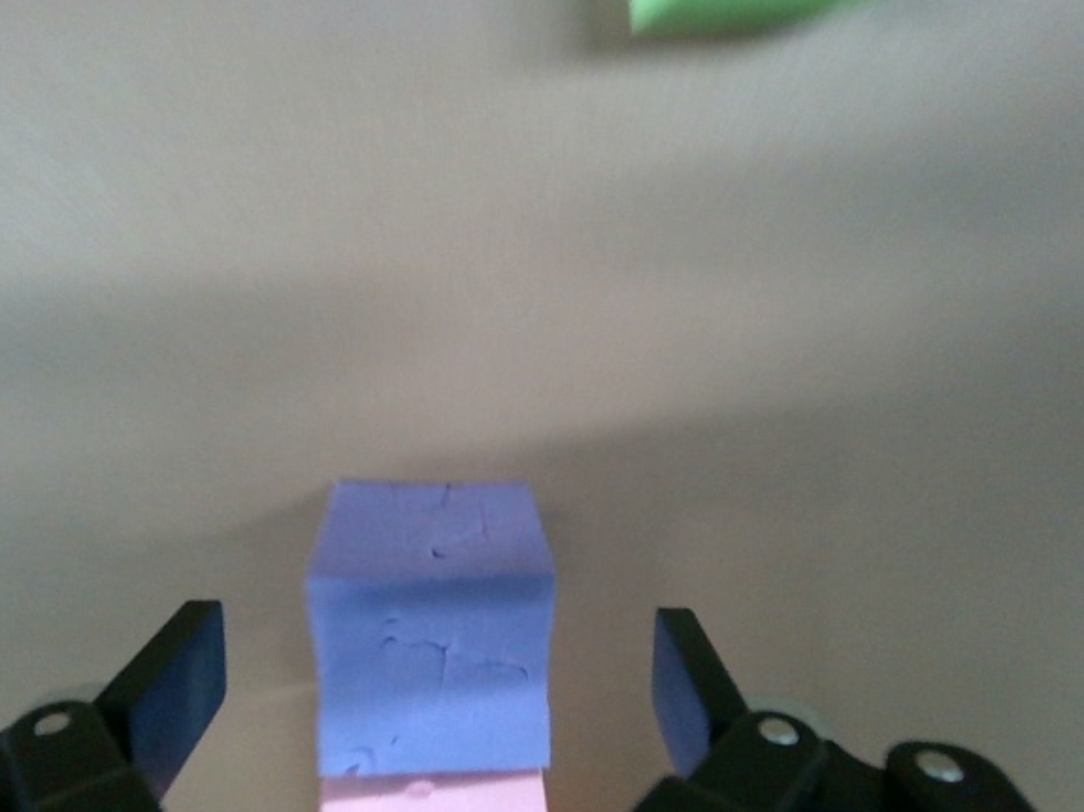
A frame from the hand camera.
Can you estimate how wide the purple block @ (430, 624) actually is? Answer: roughly 5.7 centimetres
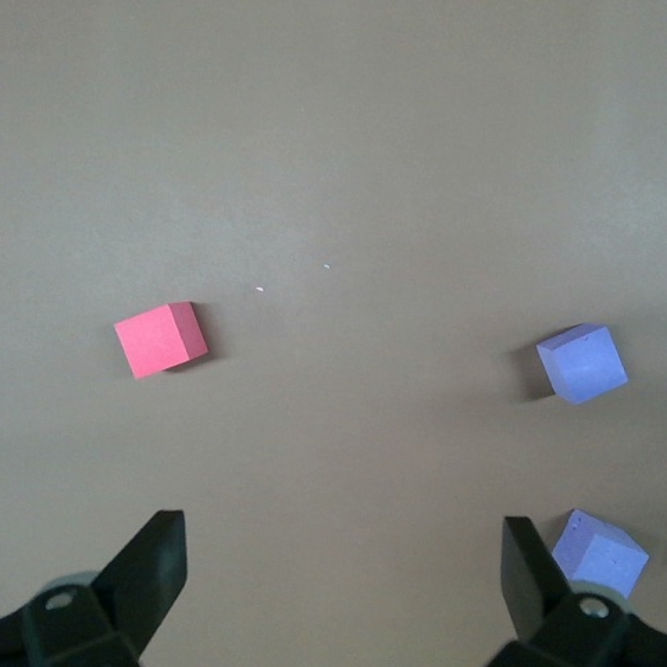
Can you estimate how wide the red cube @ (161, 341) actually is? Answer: roughly 7.9 centimetres
